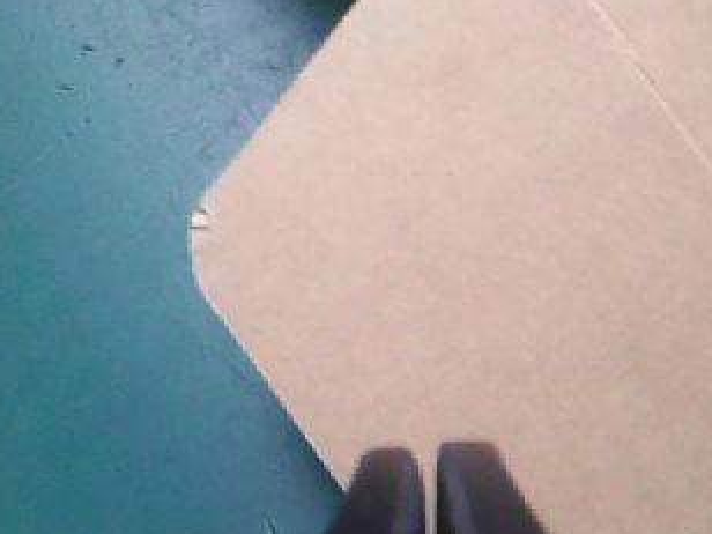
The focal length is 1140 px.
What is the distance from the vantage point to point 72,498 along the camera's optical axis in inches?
11.46

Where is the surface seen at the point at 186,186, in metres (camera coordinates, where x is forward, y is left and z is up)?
(0.320, 0.047, 0.023)

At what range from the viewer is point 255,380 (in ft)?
0.977

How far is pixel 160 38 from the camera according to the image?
1.108 ft

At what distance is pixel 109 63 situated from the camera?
13.22 inches

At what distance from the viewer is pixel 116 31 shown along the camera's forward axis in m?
0.340

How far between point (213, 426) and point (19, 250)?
0.074m

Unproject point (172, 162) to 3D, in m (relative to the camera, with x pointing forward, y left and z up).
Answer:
(0.323, 0.051, 0.029)

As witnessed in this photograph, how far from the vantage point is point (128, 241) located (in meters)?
0.316

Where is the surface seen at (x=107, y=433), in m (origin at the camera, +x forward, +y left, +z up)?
(0.296, 0.063, -0.042)

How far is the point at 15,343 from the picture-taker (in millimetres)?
307

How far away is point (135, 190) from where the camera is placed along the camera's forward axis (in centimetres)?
32.1

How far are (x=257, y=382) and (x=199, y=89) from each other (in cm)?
9.0

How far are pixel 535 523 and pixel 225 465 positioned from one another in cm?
20.1

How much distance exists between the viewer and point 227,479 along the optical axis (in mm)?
290
